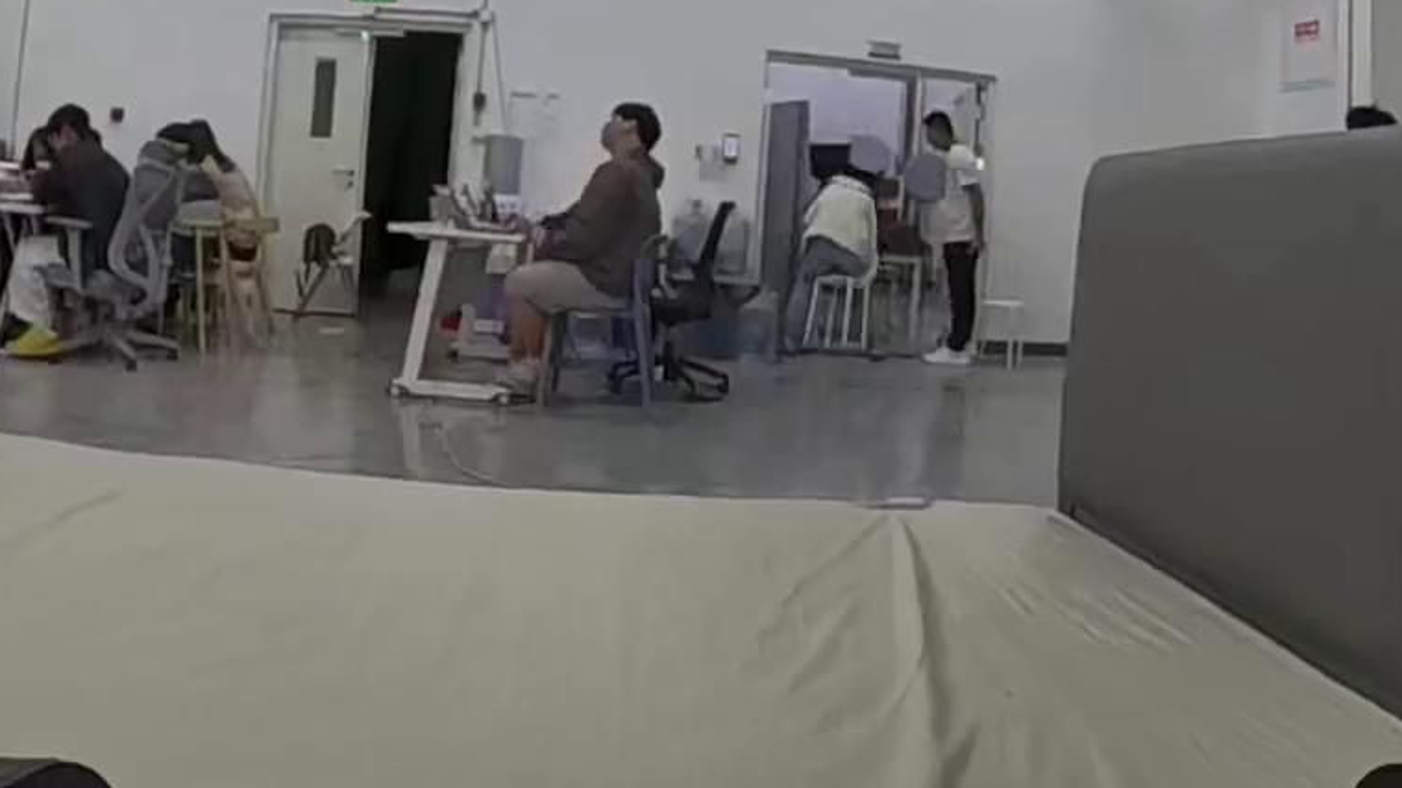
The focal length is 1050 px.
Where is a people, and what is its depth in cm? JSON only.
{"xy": [587, 254], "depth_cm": 438.9}
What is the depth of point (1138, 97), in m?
7.68
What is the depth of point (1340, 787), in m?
0.62
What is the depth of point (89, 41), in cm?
650.4
